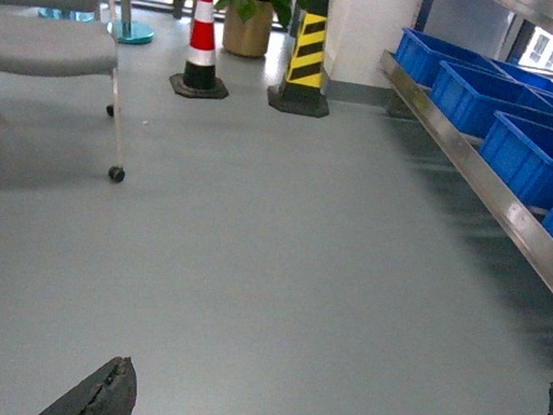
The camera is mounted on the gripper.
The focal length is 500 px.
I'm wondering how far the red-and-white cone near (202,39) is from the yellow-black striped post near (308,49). 0.550 metres.
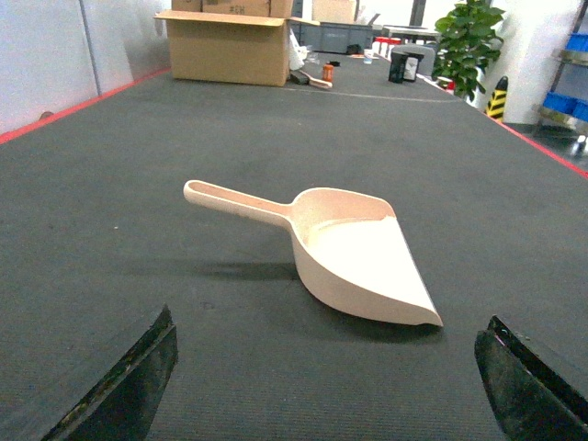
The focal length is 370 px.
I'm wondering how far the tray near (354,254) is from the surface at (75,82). 1.039 metres.
